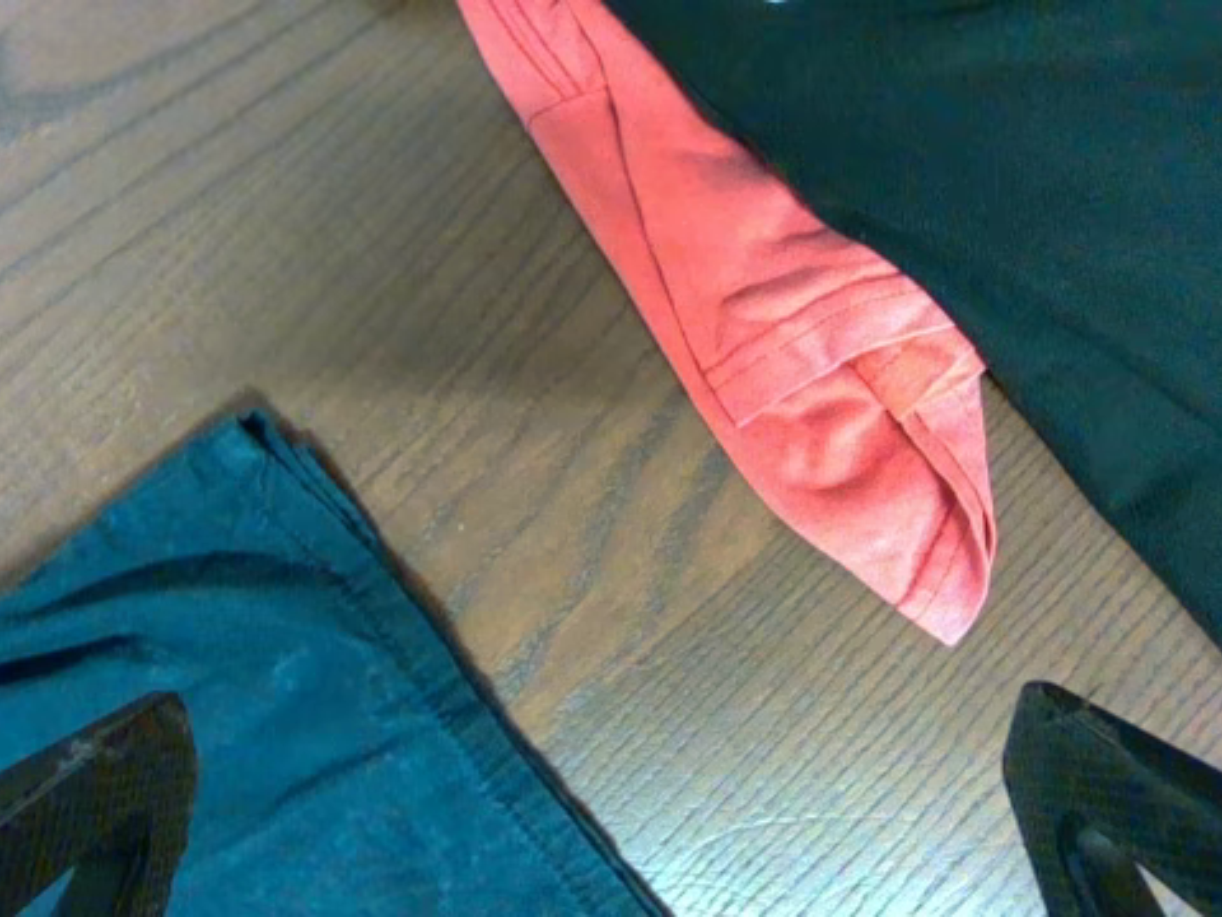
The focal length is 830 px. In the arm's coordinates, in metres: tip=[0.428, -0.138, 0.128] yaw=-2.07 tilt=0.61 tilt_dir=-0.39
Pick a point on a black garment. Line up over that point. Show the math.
Black garment: at (1123, 166)
Going straight down, the gripper lands at: (631, 667)
Gap right in the image ≈ 0.137 m
Gap up in the image ≈ 0.137 m
Image right, in the arm's axes = (cos(yaw), sin(yaw)) = (cos(-2.07), sin(-2.07)) = (-0.479, -0.878)
Image up, in the arm's axes = (-sin(yaw), cos(yaw)) = (0.878, -0.479)
Move = gap right * image right + gap up * image up = 0.137 * (-0.479, -0.878) + 0.137 * (0.878, -0.479) = (0.055, -0.186) m
Goal = tip + move = (0.428, -0.138) + (0.055, -0.186) = (0.483, -0.324) m
Length of the move = sqrt(0.055^2 + (-0.186)^2) = 0.194 m
Lined up before the move (within 0.02 m)? 0.194 >= 0.02, so no
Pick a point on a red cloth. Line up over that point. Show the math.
Red cloth: at (823, 360)
Going straight down, the gripper lands at: (631, 667)
Gap right in the image ≈ 0.050 m
Gap up in the image ≈ 0.079 m
Image right, in the arm's axes = (cos(yaw), sin(yaw)) = (cos(-2.07), sin(-2.07)) = (-0.479, -0.878)
Image up, in the arm's axes = (-sin(yaw), cos(yaw)) = (0.878, -0.479)
Move = gap right * image right + gap up * image up = 0.050 * (-0.479, -0.878) + 0.079 * (0.878, -0.479) = (0.045, -0.082) m
Goal = tip + move = (0.428, -0.138) + (0.045, -0.082) = (0.473, -0.220) m
Length of the move = sqrt(0.045^2 + (-0.082)^2) = 0.094 m
Lined up before the move (within 0.02 m)? 0.094 >= 0.02, so no
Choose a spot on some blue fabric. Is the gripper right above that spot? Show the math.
Blue fabric: at (383, 806)
Going straight down, the gripper lands at: (631, 667)
Gap right in the image ≈ -0.068 m
Gap up in the image ≈ -0.038 m
Image right, in the arm's axes = (cos(yaw), sin(yaw)) = (cos(-2.07), sin(-2.07)) = (-0.479, -0.878)
Image up, in the arm's axes = (-sin(yaw), cos(yaw)) = (0.878, -0.479)
Move = gap right * image right + gap up * image up = -0.068 * (-0.479, -0.878) + (-0.038) * (0.878, -0.479) = (-0.001, 0.078) m
Goal = tip + move = (0.428, -0.138) + (-0.001, 0.078) = (0.427, -0.060) m
Length of the move = sqrt((-0.001)^2 + 0.078^2) = 0.078 m
Lined up (within 0.02 m)? 0.078 >= 0.02, so no
